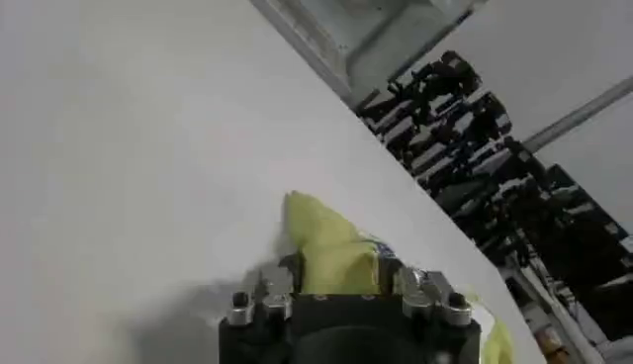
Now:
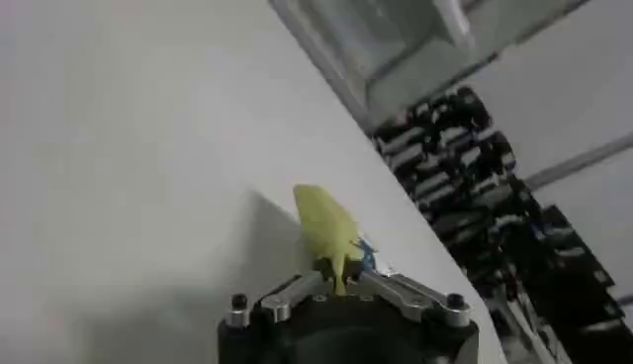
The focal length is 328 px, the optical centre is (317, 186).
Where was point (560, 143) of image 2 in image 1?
[554, 100]
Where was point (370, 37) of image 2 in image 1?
[344, 13]
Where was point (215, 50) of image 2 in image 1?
out of view
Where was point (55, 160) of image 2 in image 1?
out of view
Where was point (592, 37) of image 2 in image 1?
out of view
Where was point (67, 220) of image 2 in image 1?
out of view
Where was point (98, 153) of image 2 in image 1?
out of view
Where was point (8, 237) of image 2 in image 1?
out of view
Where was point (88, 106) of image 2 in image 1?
out of view
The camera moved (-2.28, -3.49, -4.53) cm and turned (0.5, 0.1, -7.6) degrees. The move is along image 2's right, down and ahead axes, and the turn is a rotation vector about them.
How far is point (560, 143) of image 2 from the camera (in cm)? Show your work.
Same point in image 1: (554, 100)
Lens distortion: small
Corrected for the turn = (554, 100) rotated by (-0.5, -0.1, 7.6) degrees = (562, 135)
Disparity in y = 135 - 143 = -8 px, too small to triangulate
Depth by eye ≈ 171.3 cm
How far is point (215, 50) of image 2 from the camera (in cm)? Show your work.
Same point in image 1: out of view, so can't triangulate
Depth by eye ≈ 32.5 cm
